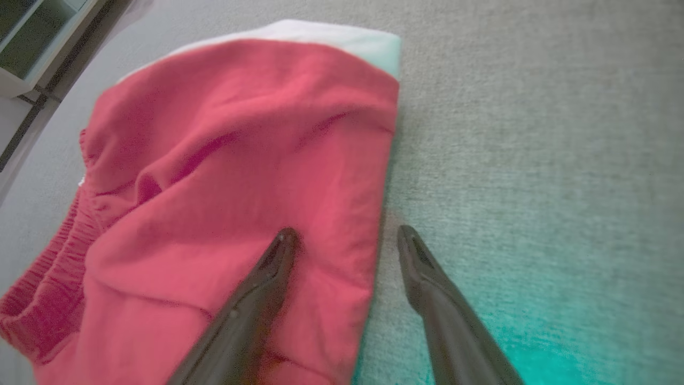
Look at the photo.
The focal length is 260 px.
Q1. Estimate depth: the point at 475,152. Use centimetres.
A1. Somewhere near 9.8 cm.

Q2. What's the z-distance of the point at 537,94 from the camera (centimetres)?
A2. 9.6 cm.

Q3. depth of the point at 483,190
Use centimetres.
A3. Roughly 9.3 cm from the viewpoint.

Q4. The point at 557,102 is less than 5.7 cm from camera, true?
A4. no

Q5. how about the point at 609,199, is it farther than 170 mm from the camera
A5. no

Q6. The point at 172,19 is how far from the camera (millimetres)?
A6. Depth: 274 mm.

